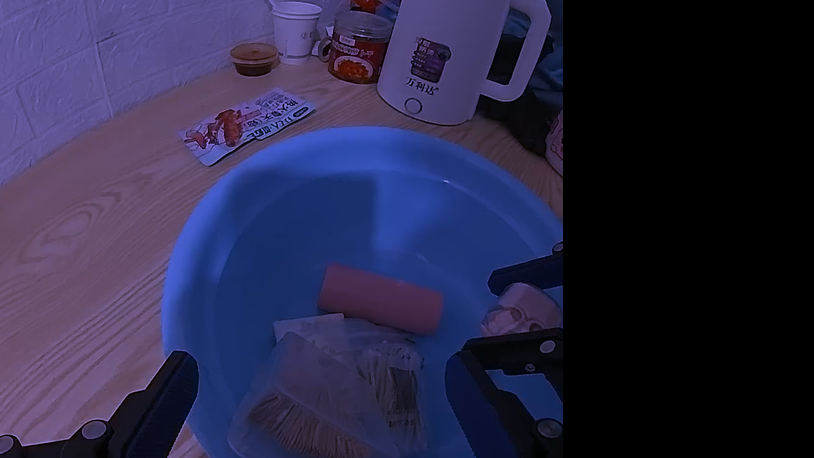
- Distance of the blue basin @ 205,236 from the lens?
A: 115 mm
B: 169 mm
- B
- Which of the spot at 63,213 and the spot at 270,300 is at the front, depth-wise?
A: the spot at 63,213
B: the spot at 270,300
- B
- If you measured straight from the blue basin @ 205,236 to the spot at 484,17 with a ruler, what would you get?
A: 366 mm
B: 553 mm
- A
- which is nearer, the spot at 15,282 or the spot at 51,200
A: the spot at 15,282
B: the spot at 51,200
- A
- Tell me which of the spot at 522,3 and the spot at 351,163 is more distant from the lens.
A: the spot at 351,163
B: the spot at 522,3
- B
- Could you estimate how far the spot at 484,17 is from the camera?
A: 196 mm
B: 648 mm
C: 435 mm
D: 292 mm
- D
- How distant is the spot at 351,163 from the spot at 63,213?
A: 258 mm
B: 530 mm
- A
